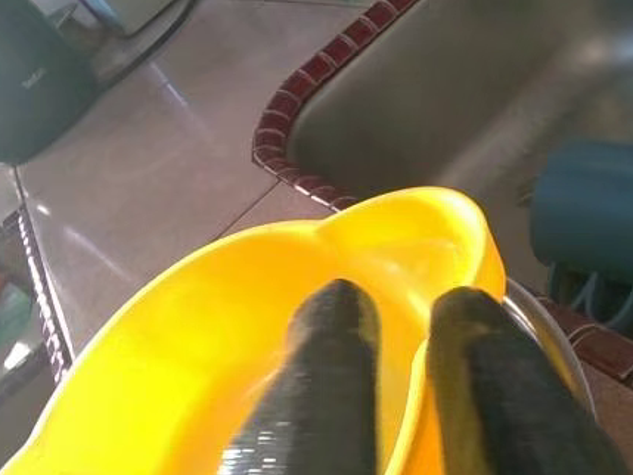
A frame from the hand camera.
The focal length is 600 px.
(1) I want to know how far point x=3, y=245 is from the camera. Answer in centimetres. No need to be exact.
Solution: 51 cm
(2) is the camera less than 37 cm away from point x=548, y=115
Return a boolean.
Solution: False
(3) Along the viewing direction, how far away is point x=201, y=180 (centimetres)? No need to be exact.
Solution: 37 cm
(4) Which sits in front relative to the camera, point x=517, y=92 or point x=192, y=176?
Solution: Point x=192, y=176
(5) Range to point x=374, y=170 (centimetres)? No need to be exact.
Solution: 43 cm
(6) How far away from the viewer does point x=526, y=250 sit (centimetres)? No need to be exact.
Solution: 40 cm
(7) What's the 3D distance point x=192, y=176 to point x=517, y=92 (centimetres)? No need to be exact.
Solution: 27 cm
